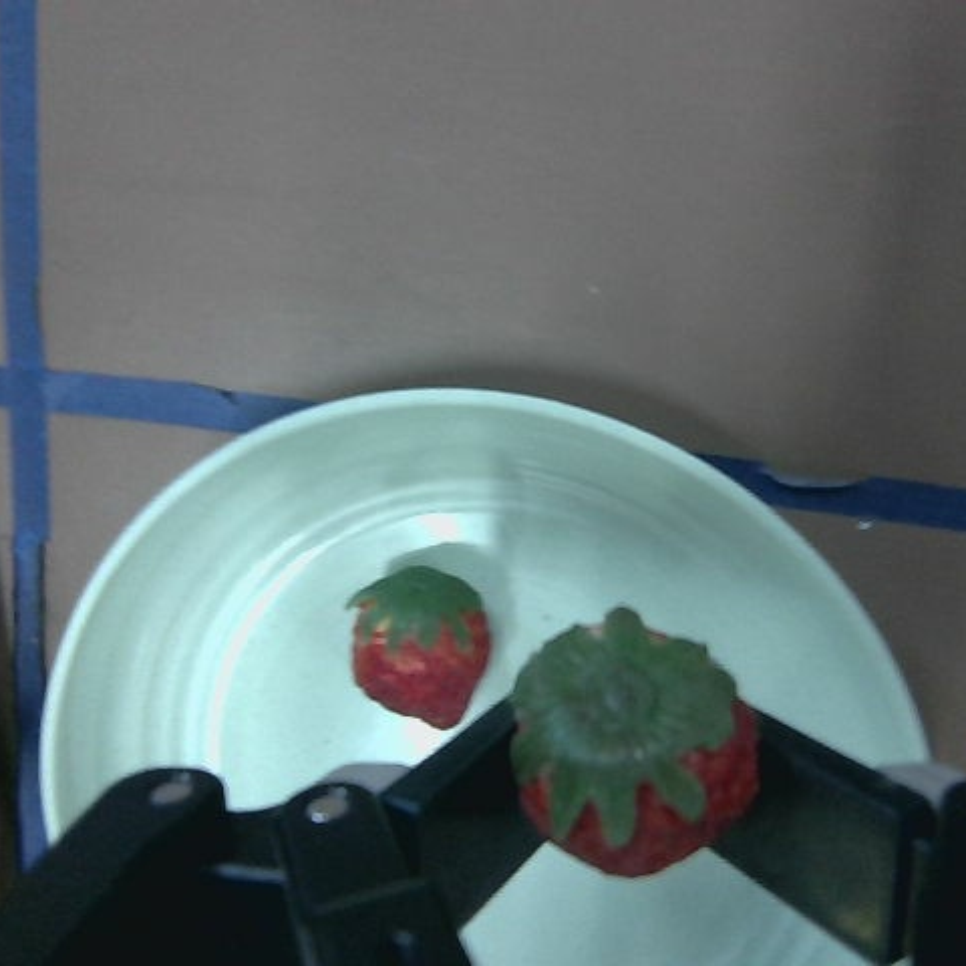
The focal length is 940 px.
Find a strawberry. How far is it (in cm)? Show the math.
Location: (632, 745)
Opposite edges: (540, 651), (714, 838)
Apparent size = √((714 − 540)² + (838 − 651)²) = 255 px
Actual size ≈ 3.4 cm
Distance from the camera = focal length × actual size / apparent size = 940 × 3.4 / 255 = 12.5 cm
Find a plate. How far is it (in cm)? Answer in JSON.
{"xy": [204, 653], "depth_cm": 21.8}
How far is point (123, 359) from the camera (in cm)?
21.8
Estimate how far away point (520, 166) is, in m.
0.200
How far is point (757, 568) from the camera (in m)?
0.194
